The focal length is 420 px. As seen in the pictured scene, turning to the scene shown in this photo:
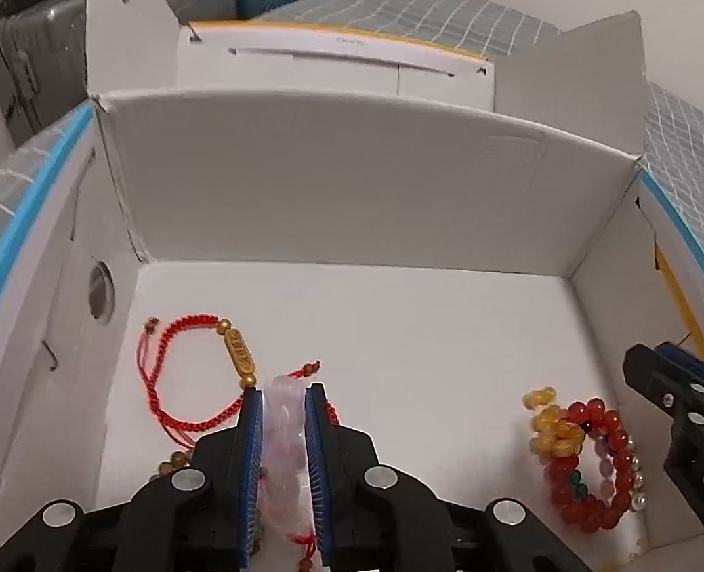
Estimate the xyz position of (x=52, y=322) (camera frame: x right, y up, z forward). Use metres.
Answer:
(-0.116, -0.013, 0.132)

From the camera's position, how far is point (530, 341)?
264 millimetres

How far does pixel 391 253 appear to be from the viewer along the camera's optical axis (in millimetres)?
272

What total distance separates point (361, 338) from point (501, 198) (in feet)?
0.399

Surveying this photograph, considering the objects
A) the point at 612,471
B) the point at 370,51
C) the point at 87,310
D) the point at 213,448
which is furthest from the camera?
the point at 370,51

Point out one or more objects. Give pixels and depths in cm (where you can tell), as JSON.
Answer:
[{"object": "pale pink bead bracelet", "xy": [284, 434]}, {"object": "gold bar charm", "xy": [239, 352], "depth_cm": 21.6}, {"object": "open white cardboard box", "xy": [352, 196], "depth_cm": 23.3}]

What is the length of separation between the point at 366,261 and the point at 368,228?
30 mm

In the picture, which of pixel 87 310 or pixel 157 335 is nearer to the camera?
pixel 87 310

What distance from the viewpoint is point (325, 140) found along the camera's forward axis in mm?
202

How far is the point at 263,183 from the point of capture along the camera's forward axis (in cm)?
21.7

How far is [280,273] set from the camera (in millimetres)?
261

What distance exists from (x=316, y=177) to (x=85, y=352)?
0.148 metres

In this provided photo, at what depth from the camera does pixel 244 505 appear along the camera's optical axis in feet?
0.219

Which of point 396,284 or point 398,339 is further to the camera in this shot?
point 396,284

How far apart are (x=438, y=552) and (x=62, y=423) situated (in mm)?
156

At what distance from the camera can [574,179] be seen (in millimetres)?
236

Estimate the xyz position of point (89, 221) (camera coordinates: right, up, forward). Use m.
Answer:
(-0.121, 0.032, 0.165)

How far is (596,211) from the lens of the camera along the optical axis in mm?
258
